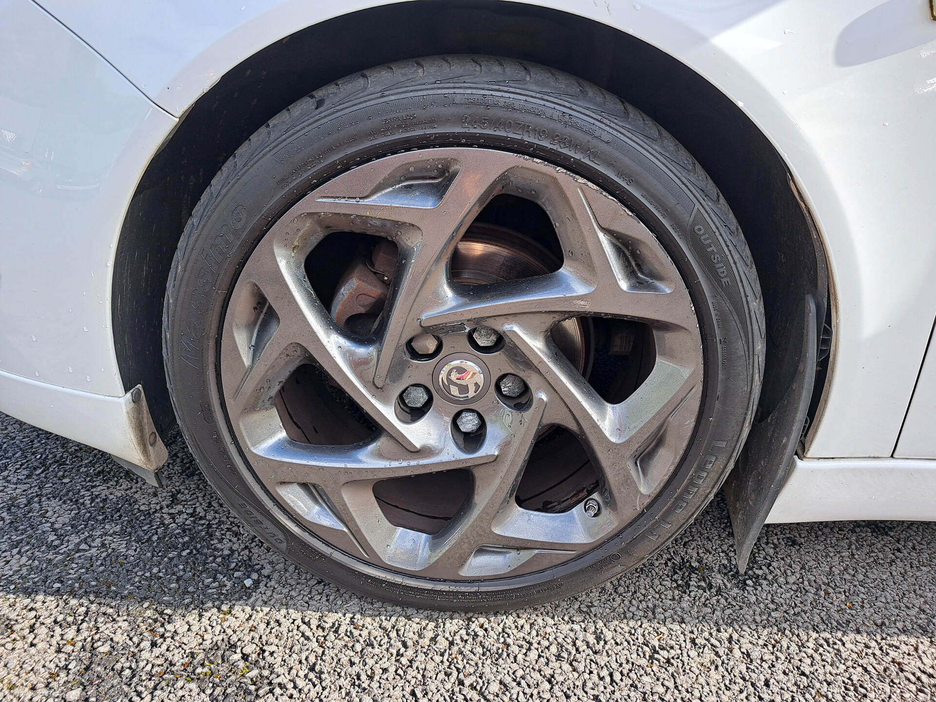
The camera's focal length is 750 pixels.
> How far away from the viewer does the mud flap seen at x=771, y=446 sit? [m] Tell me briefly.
The mud flap seen at x=771, y=446 has a depth from the camera of 0.924 metres.
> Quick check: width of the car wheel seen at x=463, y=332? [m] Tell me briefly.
The width across the car wheel seen at x=463, y=332 works out to 0.681 metres.
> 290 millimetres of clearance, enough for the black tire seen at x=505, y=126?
No.
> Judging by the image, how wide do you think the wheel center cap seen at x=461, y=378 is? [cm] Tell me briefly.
The physical width of the wheel center cap seen at x=461, y=378 comes out to 6.5 centimetres.
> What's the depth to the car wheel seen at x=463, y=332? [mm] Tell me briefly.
The distance from the camera to the car wheel seen at x=463, y=332 is 849 millimetres.
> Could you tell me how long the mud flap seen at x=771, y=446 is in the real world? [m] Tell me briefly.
The estimate for the length of the mud flap seen at x=771, y=446 is 0.345 metres.
